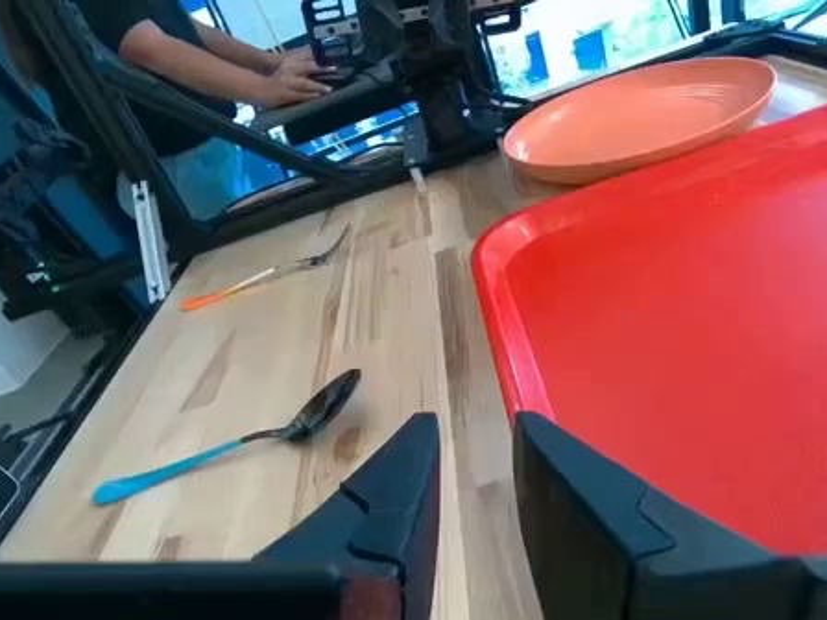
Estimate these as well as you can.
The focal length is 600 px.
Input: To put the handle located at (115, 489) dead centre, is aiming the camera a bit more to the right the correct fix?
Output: No.
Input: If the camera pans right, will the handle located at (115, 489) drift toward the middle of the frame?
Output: No.
